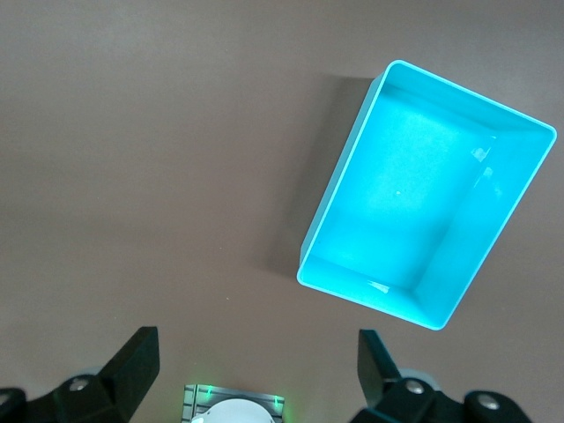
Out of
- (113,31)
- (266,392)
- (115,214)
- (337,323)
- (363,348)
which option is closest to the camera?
(363,348)

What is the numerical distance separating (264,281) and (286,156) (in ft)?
0.725

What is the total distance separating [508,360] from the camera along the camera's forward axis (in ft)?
2.116

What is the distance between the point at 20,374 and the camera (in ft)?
2.132

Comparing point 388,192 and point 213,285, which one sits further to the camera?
point 213,285

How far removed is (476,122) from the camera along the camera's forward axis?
50.8 cm

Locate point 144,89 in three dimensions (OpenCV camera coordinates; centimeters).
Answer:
(-21.0, -18.5, 50.9)

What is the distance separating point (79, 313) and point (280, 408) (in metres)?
0.423

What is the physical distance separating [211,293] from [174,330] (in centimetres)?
10.6

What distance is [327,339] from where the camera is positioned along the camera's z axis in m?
0.631

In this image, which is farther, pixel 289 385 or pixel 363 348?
pixel 289 385

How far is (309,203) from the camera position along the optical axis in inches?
21.99

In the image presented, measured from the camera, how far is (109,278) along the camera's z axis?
595 mm

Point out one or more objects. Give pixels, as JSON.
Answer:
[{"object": "turquoise bin", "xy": [335, 211]}]

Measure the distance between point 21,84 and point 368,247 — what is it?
1.959ft

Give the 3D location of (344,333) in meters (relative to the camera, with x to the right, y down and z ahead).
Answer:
(0.111, 0.223, 0.627)

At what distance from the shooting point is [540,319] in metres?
0.620

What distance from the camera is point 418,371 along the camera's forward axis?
2.135 ft
